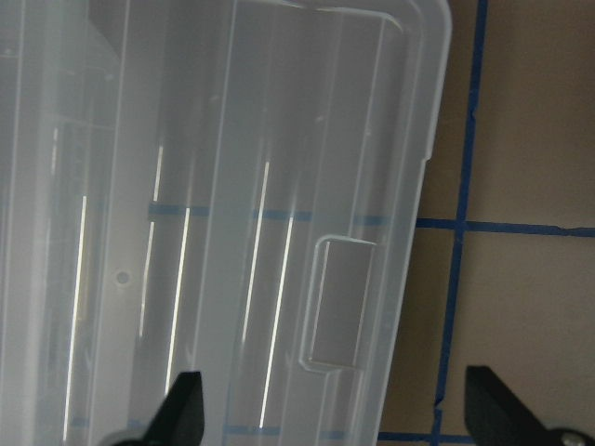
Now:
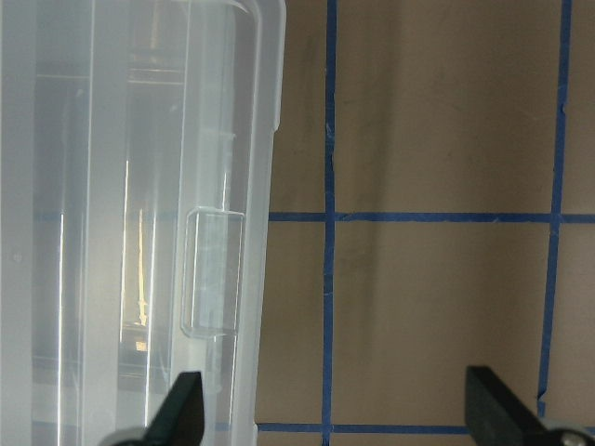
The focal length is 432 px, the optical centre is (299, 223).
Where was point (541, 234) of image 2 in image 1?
[446, 241]
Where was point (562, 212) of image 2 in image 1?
[467, 219]
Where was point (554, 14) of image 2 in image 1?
[469, 15]
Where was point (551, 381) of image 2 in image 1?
[449, 389]
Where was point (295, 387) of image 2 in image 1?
hidden
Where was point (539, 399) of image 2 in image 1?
[436, 406]
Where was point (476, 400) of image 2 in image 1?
on the gripper
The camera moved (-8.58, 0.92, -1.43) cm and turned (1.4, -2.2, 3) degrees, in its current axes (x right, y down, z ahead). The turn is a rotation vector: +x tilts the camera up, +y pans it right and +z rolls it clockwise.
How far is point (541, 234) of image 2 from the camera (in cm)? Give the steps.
In image 1: (446, 241)
Lens distortion: small
Without the rotation = (446, 241) rotated by (-1.4, 2.2, -3) degrees = (466, 244)
Shift in x = 466 - 541 = -75 px
Pixels from centre = 466 - 299 = 167 px
Depth = (focal length × move right - pixels from centre × move ahead) / shift = (432 × (-8.58) - 167 × (-1.43)) / (-75) = (-3706.56 - (-238.81)) / (-75) = -3467.75 / (-75) = 46.2 cm
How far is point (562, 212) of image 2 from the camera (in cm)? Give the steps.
In image 1: (467, 219)
Lens distortion: small
Without the rotation = (467, 219) rotated by (-1.4, 2.2, -3) degrees = (486, 220)
Shift in x = 486 - 562 = -76 px
Pixels from centre = 486 - 299 = 187 px
Depth = (focal length × move right - pixels from centre × move ahead) / shift = (432 × (-8.58) - 187 × (-1.43)) / (-76) = (-3706.56 - (-267.41)) / (-76) = -3439.15 / (-76) = 45.3 cm
